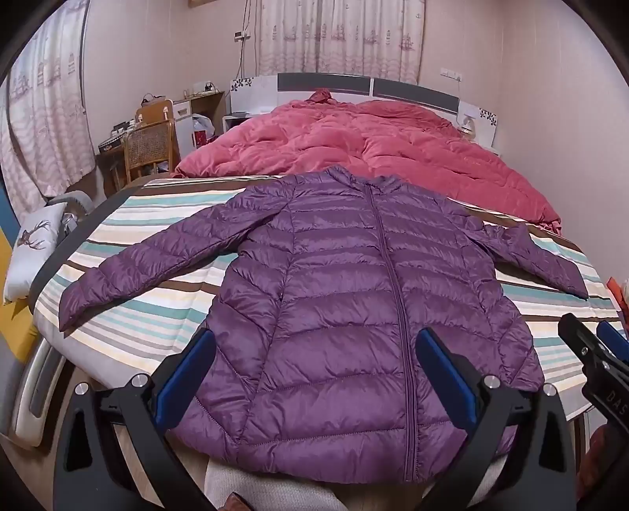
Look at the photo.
Depth order question: does the spot at pixel (482, 371) come after the spot at pixel (323, 104) going away from the camera?
no
Which is closer to where the photo was taken from, the spot at pixel (268, 310) or the spot at pixel (313, 414)?
Looks like the spot at pixel (313, 414).
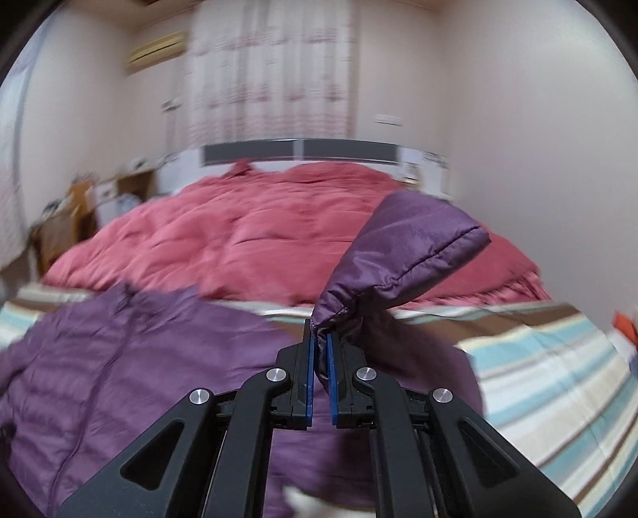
Depth order question: does the spot at pixel (125, 181) come after the spot at pixel (174, 152) going away from the camera?
no
Which is closer to where the photo was taken from, the spot at pixel (306, 444) or the spot at pixel (188, 128)?
Looks like the spot at pixel (306, 444).
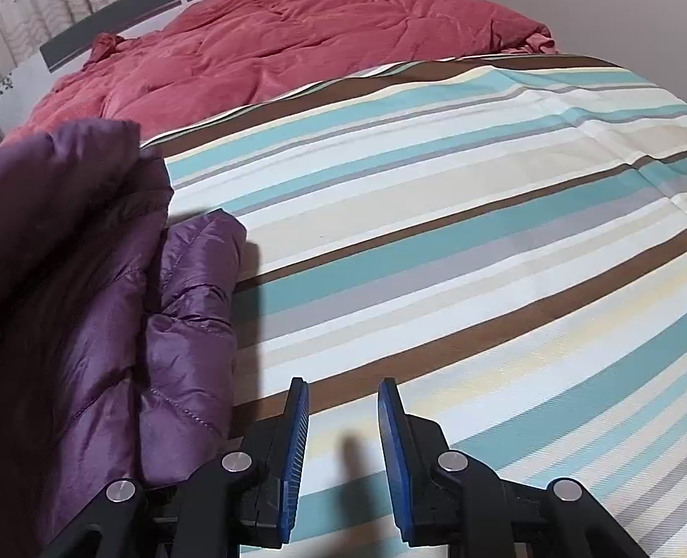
Depth order question: does the spot at pixel (481, 54) come after the spot at pixel (208, 366) going away from the camera?
yes
Which is closer to where the photo was taken from, the spot at pixel (488, 370) or the spot at pixel (238, 2)?
Looks like the spot at pixel (488, 370).
